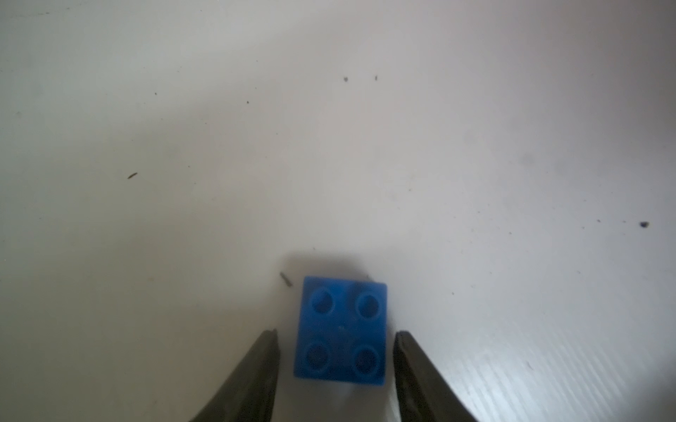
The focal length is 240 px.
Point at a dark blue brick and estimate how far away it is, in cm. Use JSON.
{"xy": [343, 306], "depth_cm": 8.6}
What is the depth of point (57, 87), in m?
0.122
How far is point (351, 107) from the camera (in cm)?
12.3
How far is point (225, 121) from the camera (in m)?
0.120
